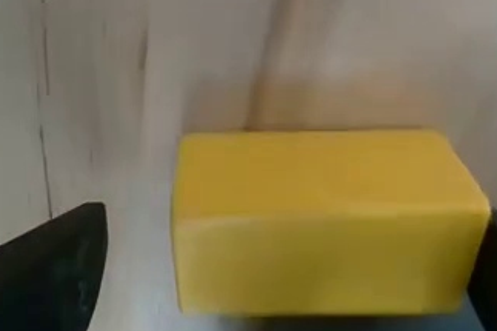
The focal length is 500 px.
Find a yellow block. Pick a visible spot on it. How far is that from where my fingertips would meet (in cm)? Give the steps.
Where the fingertips would meet: at (279, 227), depth ≈ 10.9 cm
Yellow block: at (333, 217), depth ≈ 9.0 cm
Ahead = object depth − fingertip depth = 9.0 − 10.9 = -1.9 cm
Right of the fingertips ≈ 0.8 cm
Down from the fingertips ≈ -0.5 cm
Total distance = √(ahead² + right² + down²) = √((-1.9)² + 0.8² + (-0.5)²) = 2.1 cm
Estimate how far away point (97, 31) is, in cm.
10.5
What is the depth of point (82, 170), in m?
0.124
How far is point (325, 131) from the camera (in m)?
0.113
